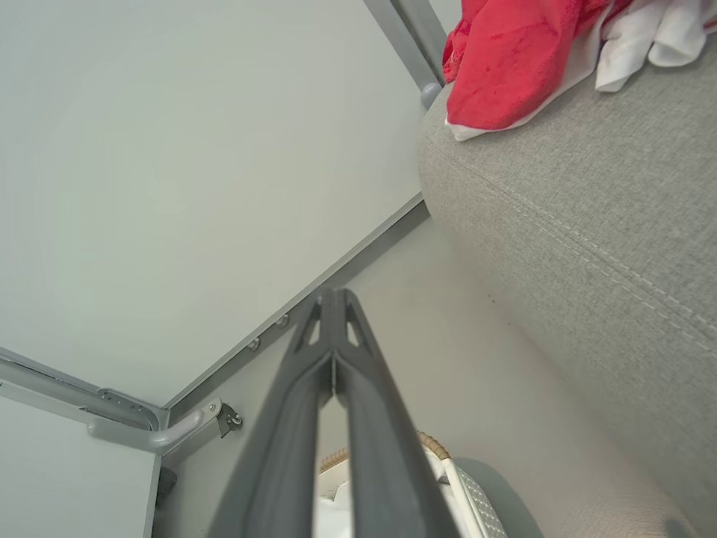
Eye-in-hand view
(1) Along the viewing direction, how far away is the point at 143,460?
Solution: Around 78.7 cm.
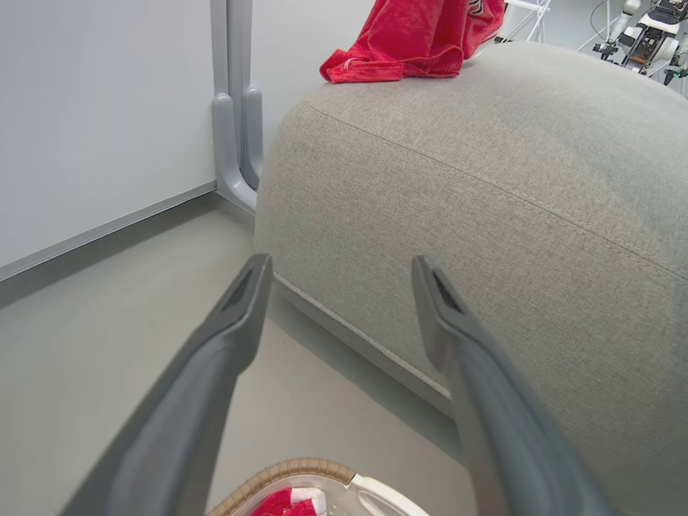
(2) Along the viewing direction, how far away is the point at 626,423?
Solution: Around 28.0 cm.
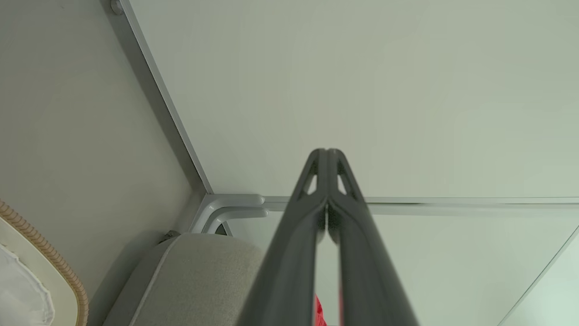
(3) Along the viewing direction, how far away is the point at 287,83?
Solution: Around 58.5 cm.
